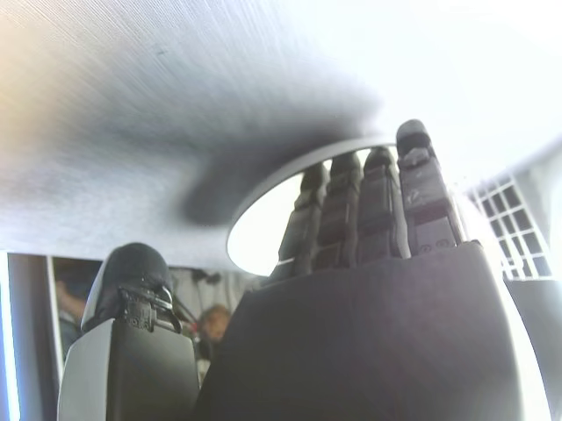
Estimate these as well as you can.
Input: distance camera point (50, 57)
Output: Depth: 3.6 in.
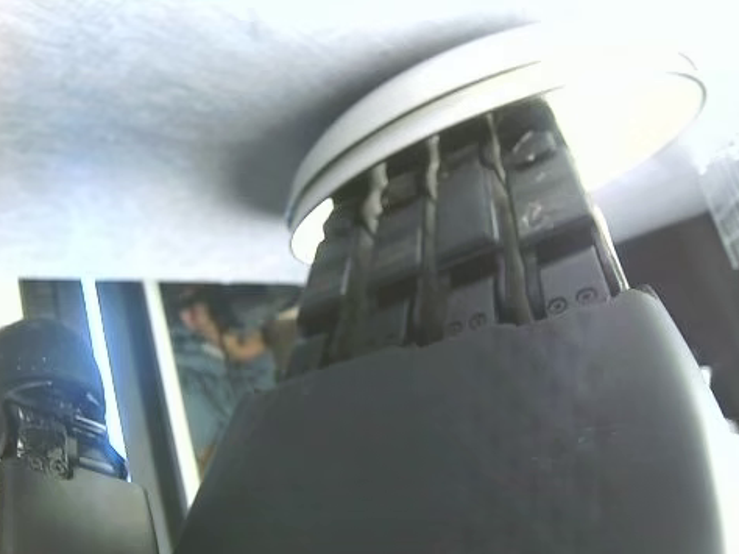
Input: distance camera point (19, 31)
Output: Depth: 5.1 in.
